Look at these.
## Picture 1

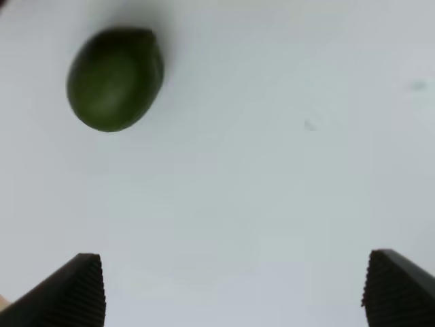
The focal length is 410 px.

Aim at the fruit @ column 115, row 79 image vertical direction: up
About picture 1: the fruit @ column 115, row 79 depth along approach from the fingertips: 5 inches
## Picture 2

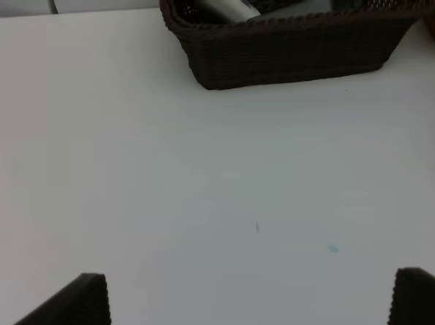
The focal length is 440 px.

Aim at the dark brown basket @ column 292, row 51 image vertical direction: up
